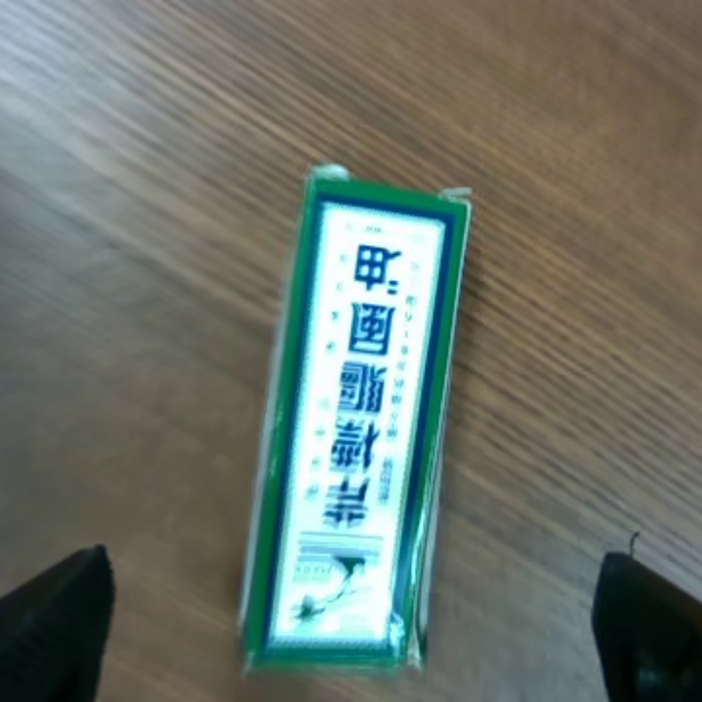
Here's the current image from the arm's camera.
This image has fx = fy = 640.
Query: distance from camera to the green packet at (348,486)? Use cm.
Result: 12.1 cm.
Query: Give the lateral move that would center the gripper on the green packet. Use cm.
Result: Left by 0.1 cm.
